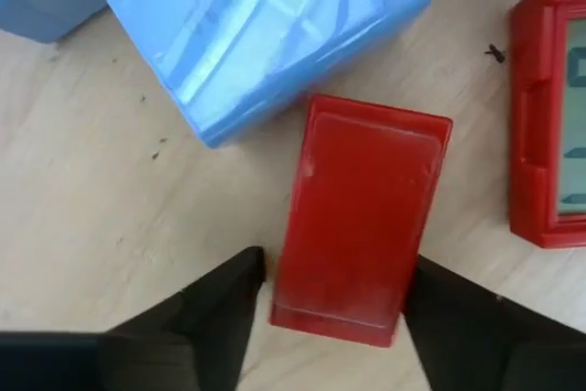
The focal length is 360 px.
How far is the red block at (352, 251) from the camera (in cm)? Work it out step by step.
Physical span: about 5.6 cm
Edges: (335, 337), (383, 105)
Span in pixels = sqrt((383 - 335)^2 + (337 - 105)^2) = 237 px
Distance = focal length * physical span / span in pixels = 360 * 5.6 / 237 = 8.5 cm
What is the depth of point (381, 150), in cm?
7.7
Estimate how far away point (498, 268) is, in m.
0.102
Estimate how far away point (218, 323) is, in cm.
6.9
